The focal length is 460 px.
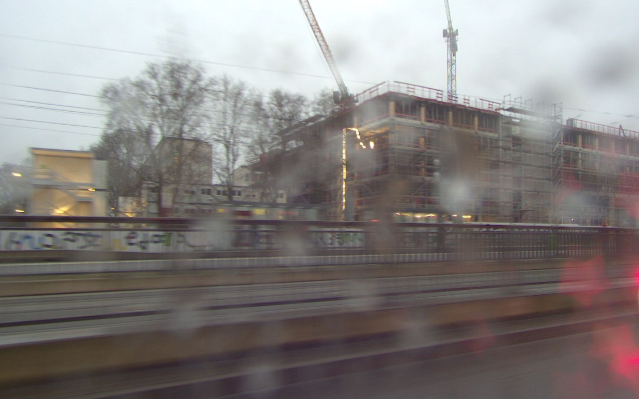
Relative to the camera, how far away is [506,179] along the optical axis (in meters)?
74.0

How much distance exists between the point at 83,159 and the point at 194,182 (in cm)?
2671

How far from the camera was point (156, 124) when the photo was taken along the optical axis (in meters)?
58.9

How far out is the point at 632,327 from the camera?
17.4 ft

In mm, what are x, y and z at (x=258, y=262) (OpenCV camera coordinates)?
(-1483, 1492, 11038)

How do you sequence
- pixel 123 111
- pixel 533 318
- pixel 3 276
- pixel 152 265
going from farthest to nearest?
1. pixel 123 111
2. pixel 152 265
3. pixel 3 276
4. pixel 533 318

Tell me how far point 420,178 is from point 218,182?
1190 inches

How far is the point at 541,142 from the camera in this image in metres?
79.3

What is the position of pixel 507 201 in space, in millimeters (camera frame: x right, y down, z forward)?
(29953, 364, 74014)

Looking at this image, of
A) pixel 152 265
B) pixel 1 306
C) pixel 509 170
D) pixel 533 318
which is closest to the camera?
pixel 533 318

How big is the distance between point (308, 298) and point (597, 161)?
1743 cm

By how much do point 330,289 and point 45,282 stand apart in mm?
6499

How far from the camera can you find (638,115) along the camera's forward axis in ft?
79.7

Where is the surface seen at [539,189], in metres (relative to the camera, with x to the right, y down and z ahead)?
(37.07, -1.64, 78.74)

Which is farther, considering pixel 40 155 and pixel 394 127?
pixel 394 127

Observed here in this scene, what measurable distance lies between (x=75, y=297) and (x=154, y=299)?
5.02ft

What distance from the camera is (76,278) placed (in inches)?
349

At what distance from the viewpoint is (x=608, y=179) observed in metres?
21.9

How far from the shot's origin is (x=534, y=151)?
7814 centimetres

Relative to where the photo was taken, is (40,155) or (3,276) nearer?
(3,276)

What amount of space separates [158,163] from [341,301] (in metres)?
51.7

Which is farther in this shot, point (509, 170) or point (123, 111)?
point (509, 170)

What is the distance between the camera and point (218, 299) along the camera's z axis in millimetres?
10302
